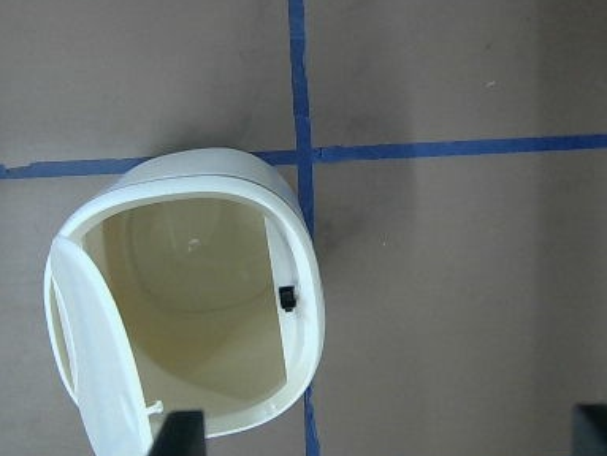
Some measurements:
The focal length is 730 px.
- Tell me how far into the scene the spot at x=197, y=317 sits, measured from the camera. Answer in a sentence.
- The distance from the camera to the spot at x=197, y=317 is 0.497 m.
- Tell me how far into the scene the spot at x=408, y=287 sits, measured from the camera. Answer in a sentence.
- The distance from the camera to the spot at x=408, y=287 is 0.506 m.
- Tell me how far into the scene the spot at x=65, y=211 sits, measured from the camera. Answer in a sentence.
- The distance from the camera to the spot at x=65, y=211 is 0.480 m.
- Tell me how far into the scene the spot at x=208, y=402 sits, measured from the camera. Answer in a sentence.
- The distance from the camera to the spot at x=208, y=402 is 0.404 m.
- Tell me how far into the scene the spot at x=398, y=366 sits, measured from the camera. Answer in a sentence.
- The distance from the camera to the spot at x=398, y=366 is 0.522 m.
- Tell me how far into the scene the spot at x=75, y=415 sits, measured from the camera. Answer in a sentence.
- The distance from the camera to the spot at x=75, y=415 is 0.520 m.
